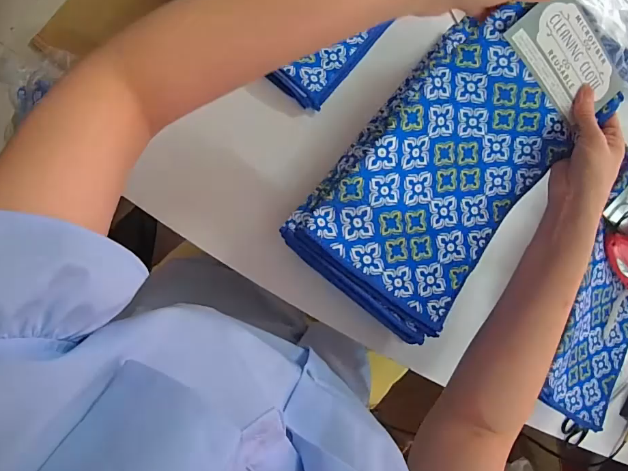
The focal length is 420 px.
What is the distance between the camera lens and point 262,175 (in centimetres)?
40.2

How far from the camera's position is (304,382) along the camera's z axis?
28.0cm

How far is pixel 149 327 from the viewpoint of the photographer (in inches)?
7.92

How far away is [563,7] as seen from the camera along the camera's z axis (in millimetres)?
253

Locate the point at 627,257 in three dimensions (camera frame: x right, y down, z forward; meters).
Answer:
(0.365, 0.035, 0.389)

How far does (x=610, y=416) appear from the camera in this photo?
18.67 inches

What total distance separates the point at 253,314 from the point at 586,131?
39.0 centimetres

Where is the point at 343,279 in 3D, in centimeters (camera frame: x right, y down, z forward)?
(2.4, 3.6, 34.2)

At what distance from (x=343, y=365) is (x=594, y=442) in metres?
0.409

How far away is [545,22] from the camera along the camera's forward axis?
0.262 m

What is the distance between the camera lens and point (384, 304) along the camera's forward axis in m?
0.341

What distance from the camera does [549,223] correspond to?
313mm

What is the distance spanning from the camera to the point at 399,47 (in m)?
0.422

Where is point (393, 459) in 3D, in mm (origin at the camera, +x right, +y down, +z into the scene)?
(53, 153, 254)
